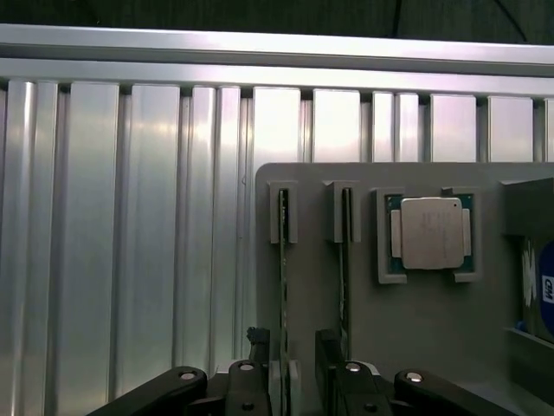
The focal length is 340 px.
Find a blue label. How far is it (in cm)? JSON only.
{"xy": [545, 276], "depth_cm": 19.5}
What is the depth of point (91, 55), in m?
0.22
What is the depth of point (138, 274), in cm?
21.8
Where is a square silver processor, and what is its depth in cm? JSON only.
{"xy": [429, 230], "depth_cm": 20.3}
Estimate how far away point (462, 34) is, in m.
1.12
